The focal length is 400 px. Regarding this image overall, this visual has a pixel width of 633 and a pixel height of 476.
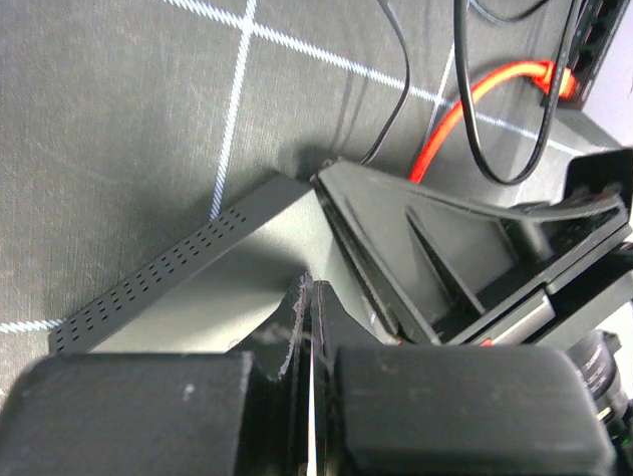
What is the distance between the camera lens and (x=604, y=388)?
0.15 metres

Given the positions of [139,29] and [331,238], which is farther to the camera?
[331,238]

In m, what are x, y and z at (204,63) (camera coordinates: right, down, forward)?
(-0.036, -0.056, 0.127)

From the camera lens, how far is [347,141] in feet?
0.55

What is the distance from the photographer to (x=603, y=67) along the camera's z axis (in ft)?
0.73

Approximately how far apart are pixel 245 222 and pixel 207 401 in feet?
0.36

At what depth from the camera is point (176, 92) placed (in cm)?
12.5

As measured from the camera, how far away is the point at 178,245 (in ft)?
0.47

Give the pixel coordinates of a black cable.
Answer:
(406, 81)

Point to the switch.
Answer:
(188,278)

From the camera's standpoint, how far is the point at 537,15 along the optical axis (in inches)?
8.13

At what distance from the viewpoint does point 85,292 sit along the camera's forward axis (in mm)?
132

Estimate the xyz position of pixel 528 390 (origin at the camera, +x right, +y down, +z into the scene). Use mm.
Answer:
(17, 13, 32)

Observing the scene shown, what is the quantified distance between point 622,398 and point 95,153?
0.711 ft

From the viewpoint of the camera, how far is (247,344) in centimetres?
8.5

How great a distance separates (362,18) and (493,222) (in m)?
0.10

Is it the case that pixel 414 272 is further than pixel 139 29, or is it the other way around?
pixel 414 272

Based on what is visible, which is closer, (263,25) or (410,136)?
(263,25)
